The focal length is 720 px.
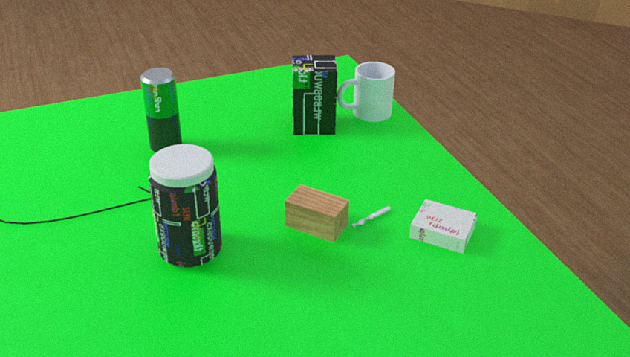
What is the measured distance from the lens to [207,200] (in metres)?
0.895

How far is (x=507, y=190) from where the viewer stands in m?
2.342

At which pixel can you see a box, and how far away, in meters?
(443, 226), 0.986 meters

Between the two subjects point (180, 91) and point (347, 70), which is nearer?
point (180, 91)

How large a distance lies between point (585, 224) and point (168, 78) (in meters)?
1.556

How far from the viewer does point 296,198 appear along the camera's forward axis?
1.002m

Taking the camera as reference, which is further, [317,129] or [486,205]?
[317,129]

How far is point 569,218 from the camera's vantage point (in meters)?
2.228

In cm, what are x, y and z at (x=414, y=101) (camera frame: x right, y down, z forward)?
(39.0, -30.2, 282.6)

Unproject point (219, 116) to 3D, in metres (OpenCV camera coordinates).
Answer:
(-0.169, -0.110, 1.271)

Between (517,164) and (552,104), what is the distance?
0.493m

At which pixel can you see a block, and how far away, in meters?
[316,213], 0.978 meters

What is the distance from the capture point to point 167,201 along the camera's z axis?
0.880m

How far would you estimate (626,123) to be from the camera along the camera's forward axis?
8.896 ft

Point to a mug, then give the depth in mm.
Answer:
[371, 91], 1231 mm

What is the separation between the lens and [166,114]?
1121mm

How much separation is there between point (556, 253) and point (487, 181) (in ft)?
1.248

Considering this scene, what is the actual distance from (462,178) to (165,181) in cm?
48.6

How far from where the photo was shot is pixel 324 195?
1.007 metres

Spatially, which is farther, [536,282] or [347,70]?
[347,70]
